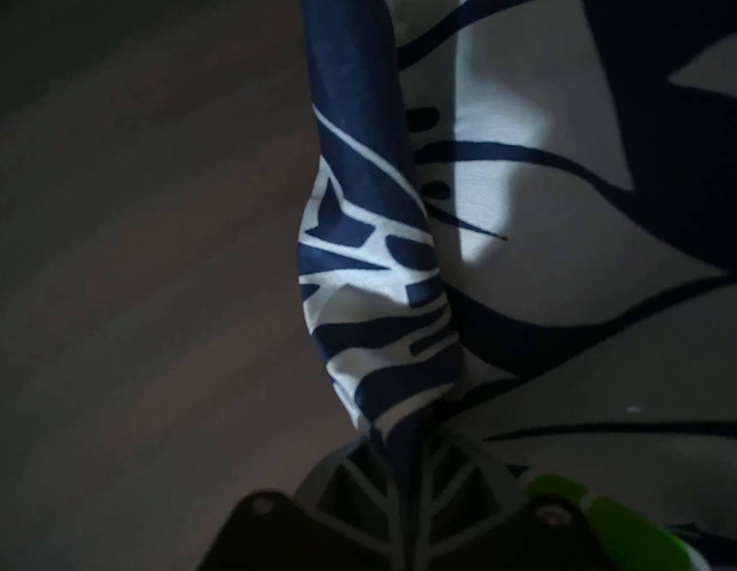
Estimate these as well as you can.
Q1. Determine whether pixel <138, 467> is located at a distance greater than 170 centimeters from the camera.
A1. no

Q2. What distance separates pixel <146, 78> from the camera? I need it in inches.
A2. 25.9 inches

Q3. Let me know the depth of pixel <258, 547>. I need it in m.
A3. 0.065 meters

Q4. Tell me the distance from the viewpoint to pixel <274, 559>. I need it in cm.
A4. 6.2 centimeters

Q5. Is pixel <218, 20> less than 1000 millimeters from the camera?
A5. yes

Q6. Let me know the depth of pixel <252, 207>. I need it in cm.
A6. 74.2 centimeters

